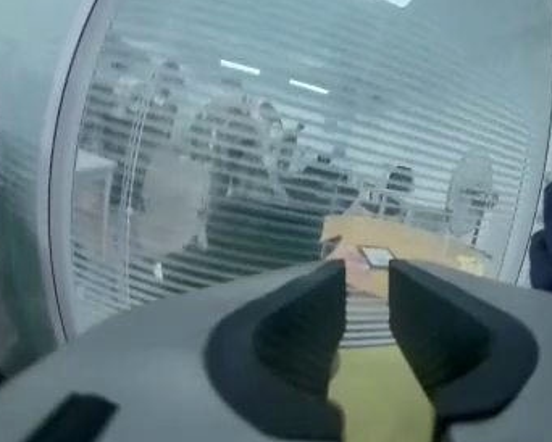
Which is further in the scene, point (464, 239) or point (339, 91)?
point (464, 239)

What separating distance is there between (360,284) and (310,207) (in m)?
0.186

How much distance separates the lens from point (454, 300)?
62 millimetres

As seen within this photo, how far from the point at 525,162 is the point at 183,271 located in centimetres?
77.3

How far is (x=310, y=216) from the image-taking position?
0.428 meters

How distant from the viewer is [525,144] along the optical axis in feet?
1.150

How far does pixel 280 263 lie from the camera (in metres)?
0.459

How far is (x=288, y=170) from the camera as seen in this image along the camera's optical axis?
1.322 ft

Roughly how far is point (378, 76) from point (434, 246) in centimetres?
36.0

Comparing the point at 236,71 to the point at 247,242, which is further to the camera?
the point at 247,242

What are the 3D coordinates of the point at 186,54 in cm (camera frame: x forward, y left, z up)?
(34.5, 16.3, 25.0)

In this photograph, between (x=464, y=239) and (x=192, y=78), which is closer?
(x=192, y=78)

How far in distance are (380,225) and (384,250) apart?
0.055 m

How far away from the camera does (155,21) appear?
0.328 metres

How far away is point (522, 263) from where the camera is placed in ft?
1.433

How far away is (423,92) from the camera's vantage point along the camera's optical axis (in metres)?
0.341

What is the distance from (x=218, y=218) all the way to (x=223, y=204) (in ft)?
0.087

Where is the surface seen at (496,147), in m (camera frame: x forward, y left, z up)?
(0.361, -0.461, 0.131)

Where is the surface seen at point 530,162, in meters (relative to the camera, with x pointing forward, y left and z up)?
(0.363, -0.591, 0.098)

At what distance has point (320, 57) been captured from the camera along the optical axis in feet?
1.101

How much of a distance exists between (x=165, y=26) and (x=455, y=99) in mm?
552
